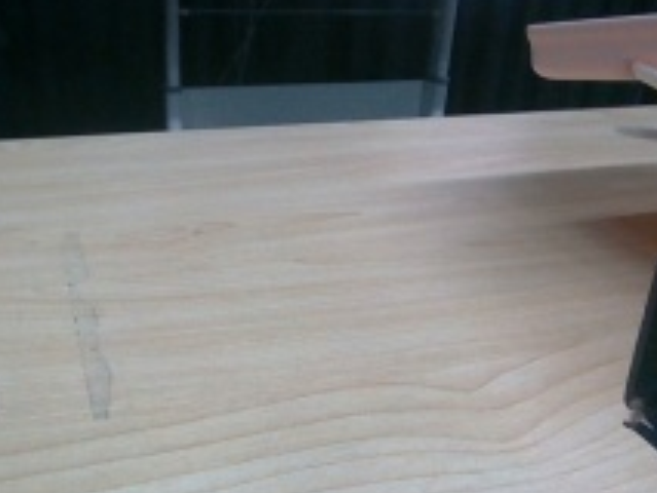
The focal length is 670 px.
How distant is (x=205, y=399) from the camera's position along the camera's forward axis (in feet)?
0.699

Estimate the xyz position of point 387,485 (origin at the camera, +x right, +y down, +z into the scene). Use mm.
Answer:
(15, 66, 187)

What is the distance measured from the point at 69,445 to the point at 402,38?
1.319 m

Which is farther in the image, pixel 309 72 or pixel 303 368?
pixel 309 72

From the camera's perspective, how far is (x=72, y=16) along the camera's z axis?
1.072 m

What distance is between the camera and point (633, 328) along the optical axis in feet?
0.935

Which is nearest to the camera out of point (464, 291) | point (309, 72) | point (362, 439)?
point (362, 439)

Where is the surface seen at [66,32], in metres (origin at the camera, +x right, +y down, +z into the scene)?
(-0.440, -0.361, 1.078)

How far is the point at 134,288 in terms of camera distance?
277 millimetres

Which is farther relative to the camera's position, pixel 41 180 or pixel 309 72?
pixel 309 72

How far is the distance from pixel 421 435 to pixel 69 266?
0.567ft

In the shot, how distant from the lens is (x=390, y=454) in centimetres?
19.9

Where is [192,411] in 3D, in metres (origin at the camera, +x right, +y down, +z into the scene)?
(-0.043, 0.052, 0.207)

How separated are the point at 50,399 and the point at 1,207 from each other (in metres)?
0.180

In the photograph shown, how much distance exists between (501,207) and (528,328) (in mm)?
135

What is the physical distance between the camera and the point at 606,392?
0.237 metres

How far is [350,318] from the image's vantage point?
0.269 meters

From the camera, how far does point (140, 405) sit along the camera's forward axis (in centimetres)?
20.8

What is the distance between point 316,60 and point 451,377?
1.181 metres

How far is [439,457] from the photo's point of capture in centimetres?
19.9

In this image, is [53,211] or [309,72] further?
[309,72]

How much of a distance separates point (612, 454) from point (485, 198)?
0.717 feet

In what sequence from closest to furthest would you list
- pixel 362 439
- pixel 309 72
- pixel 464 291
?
pixel 362 439 → pixel 464 291 → pixel 309 72
